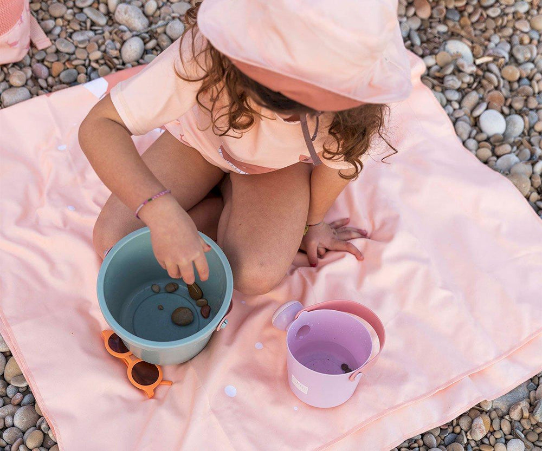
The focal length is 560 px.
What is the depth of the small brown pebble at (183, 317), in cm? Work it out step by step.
Endpoints: (171, 317), (193, 317)
True size ≈ 5.1 cm
Apparent size = 193 − 171 = 22 px
Distance from the camera = focal length × true size ÷ apparent size = 560 × 5.1 ÷ 22 = 129.8 cm
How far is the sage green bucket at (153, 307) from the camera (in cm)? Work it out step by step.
Endpoints: (147, 228), (148, 363)
True size ≈ 29.5 cm
Apparent size = √((148 − 147)² + (363 − 228)²) = 135 px
Distance from the camera = focal length × true size ÷ apparent size = 560 × 29.5 ÷ 135 = 122.4 cm
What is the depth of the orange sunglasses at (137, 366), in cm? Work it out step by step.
Endpoints: (102, 331), (170, 385)
True size ≈ 19.1 cm
Apparent size = √((170 − 102)² + (385 − 331)²) = 87 px
Distance from the camera = focal length × true size ÷ apparent size = 560 × 19.1 ÷ 87 = 122.9 cm
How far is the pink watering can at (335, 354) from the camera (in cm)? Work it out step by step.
Endpoints: (272, 324), (382, 324)
True size ≈ 23.6 cm
Apparent size = 382 − 272 = 110 px
Distance from the camera = focal length × true size ÷ apparent size = 560 × 23.6 ÷ 110 = 120.1 cm
